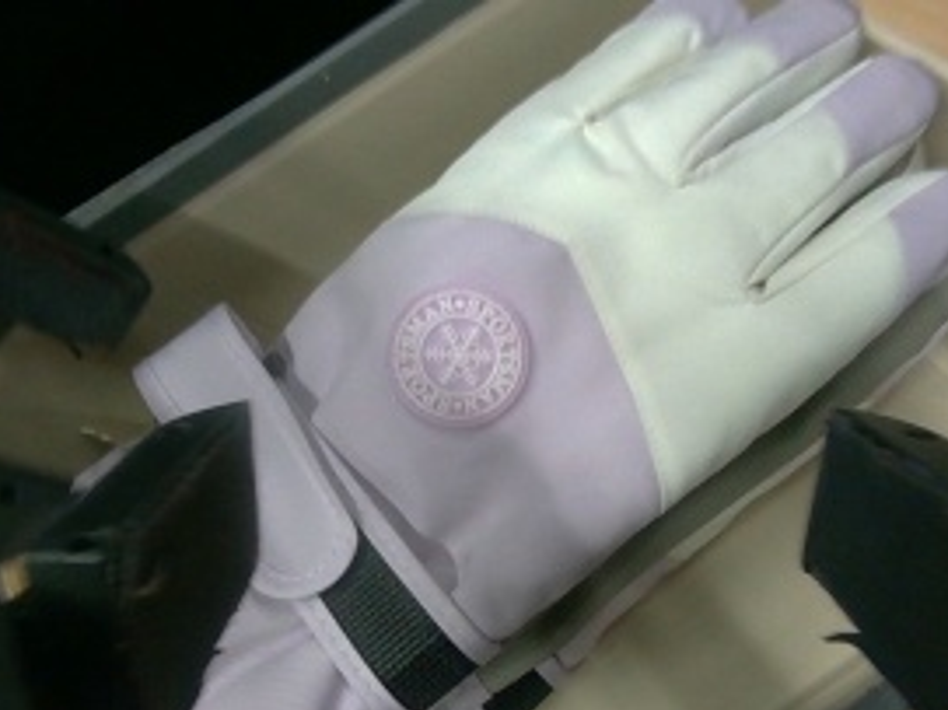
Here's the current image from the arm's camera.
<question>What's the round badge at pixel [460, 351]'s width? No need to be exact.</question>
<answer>roughly 1 in</answer>
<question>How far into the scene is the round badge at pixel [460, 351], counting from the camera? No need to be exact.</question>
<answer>That's 6 in.</answer>
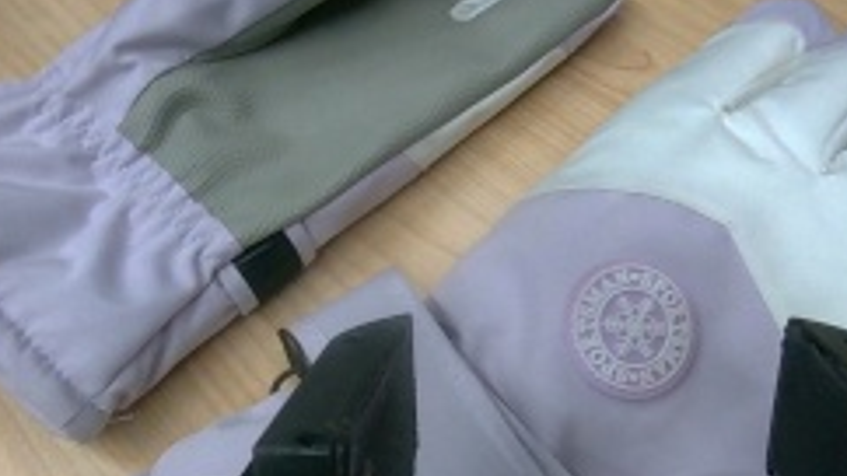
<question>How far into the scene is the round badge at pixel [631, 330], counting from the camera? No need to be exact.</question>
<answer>That's 6 in.</answer>
